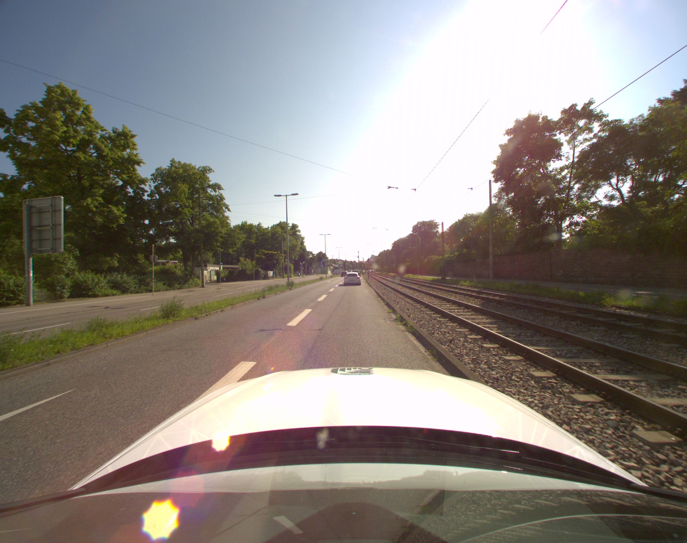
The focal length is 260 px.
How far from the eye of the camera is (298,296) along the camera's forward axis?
15321 mm

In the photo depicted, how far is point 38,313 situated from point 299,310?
1192cm

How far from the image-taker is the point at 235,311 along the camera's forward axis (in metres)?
9.98

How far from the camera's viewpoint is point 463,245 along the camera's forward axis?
1278 inches

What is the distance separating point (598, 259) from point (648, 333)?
14383 mm

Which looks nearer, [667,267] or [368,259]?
[667,267]

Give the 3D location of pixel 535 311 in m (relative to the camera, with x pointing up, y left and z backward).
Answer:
(-1.30, -5.90, -8.12)

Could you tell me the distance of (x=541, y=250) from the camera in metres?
22.2

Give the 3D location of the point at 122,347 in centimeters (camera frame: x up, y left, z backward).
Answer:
(-157, 459, -523)

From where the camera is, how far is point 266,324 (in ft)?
24.5

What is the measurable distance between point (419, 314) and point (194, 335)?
249 inches

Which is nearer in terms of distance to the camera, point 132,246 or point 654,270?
point 654,270

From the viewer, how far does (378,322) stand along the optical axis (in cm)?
766

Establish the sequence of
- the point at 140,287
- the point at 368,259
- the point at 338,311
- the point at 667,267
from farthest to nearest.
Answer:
the point at 368,259, the point at 140,287, the point at 667,267, the point at 338,311

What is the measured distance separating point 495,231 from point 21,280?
119 feet

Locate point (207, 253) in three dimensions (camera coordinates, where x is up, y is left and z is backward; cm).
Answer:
(233, 1978, -3618)

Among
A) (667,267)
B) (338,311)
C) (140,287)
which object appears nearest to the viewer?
(338,311)

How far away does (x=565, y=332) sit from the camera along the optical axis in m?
5.67

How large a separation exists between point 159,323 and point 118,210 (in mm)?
21401

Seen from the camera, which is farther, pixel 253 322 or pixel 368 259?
pixel 368 259

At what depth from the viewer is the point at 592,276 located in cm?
1623

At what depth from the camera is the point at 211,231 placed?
2790 cm

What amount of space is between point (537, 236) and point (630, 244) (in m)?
7.15
